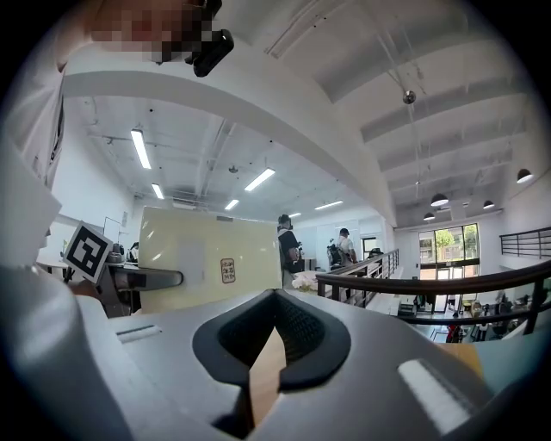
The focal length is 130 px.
Could you estimate how far pixel column 290, row 184 is from the camera (metres)? Number only. Answer: 4.82
Depth check: is pixel column 392, row 271 in front of pixel column 177, row 195 from the camera's point of view? Answer: yes
Depth comparison between pixel column 226, row 129 and pixel column 310, row 186: which is farther? Answer: pixel column 310, row 186
